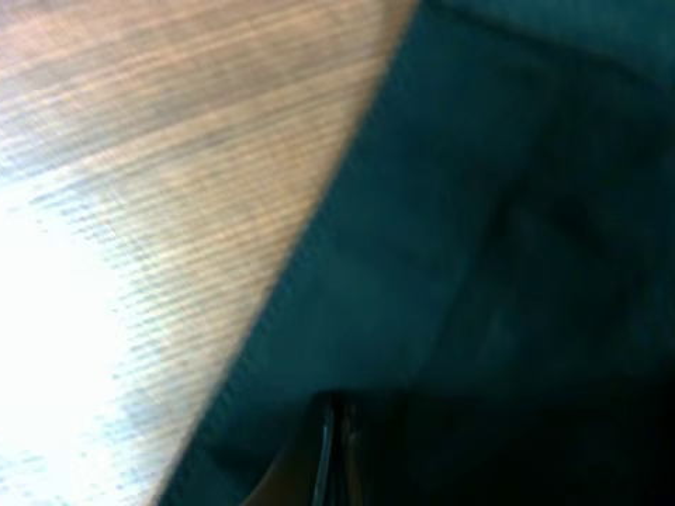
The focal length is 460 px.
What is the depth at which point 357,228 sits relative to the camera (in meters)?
0.10

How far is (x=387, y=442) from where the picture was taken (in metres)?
0.10

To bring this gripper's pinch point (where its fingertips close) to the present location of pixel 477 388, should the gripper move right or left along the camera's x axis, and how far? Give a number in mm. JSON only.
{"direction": "right", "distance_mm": 32}

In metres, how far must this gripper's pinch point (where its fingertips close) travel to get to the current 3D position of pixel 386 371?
0.01

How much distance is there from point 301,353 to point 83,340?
4.6 centimetres

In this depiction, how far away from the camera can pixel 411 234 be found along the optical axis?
0.331ft

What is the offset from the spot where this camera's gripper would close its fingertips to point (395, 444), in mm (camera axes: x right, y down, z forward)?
(13, 9, 6)

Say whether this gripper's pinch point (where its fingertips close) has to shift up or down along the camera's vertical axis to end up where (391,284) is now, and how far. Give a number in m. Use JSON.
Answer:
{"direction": "up", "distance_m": 0.027}

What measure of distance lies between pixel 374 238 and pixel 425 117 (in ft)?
0.10

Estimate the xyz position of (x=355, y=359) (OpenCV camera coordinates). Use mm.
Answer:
(4, 23, 100)

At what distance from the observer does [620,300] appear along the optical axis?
104 millimetres

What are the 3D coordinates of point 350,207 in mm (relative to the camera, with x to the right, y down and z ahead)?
(3, -10, 100)

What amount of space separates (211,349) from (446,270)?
5.4 centimetres

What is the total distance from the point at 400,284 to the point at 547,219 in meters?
0.04

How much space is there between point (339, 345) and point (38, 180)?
0.234 feet

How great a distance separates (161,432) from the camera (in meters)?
0.10

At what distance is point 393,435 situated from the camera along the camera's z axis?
101 mm

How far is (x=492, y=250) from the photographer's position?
0.10 m

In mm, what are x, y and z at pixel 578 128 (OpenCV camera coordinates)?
(55, -28, 103)

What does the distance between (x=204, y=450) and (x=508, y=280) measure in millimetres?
76

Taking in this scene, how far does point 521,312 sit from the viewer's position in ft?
0.34

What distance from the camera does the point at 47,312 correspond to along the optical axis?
0.310 ft
